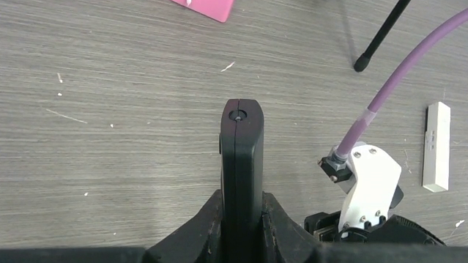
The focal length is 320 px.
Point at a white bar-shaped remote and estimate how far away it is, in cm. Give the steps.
Position in the image: (436, 171)
Edge pixels: (425, 146), (449, 147)
Apparent size = sqrt((449 - 425)^2 + (147 - 146)^2) = 24 px
True size: about 3.6 cm
Distance from the camera = focal length * true size / apparent size = 320 * 3.6 / 24 = 48.0 cm
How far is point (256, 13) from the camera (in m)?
0.440
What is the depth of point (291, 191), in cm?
39.1
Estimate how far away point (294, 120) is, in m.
0.420
